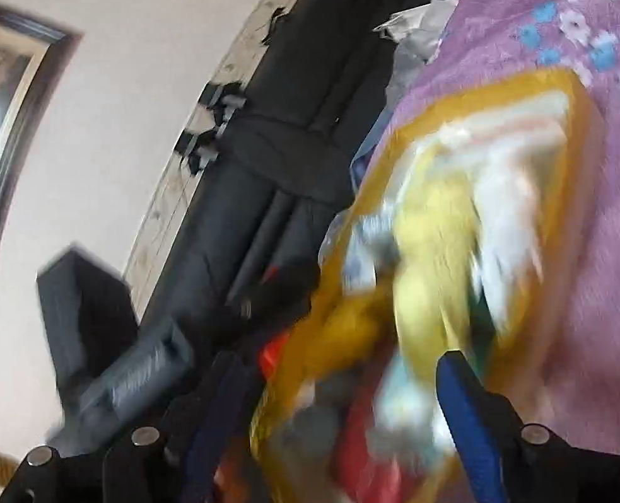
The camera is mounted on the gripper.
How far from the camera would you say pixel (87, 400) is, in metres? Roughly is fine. 0.14 m.
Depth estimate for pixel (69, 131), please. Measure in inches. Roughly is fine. 46 in.
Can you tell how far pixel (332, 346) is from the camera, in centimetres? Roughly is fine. 24 cm.
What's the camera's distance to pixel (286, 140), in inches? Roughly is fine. 45 in.
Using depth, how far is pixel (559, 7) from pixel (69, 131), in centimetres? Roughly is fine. 145 cm.
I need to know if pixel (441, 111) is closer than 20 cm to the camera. No.
